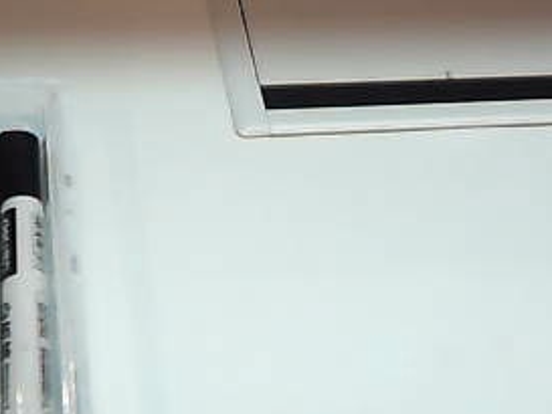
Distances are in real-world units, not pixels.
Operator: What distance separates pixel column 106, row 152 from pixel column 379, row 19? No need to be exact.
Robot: 6in
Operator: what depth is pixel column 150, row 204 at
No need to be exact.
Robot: 14in
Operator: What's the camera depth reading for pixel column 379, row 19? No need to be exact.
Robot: 17in
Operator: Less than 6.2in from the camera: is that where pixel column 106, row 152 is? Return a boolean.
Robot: false
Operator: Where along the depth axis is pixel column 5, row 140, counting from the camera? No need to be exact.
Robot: 13in
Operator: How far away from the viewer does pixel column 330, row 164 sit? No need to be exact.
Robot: 15in
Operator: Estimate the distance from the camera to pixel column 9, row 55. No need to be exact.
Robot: 15in
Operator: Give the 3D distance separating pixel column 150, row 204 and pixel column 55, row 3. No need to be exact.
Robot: 5in
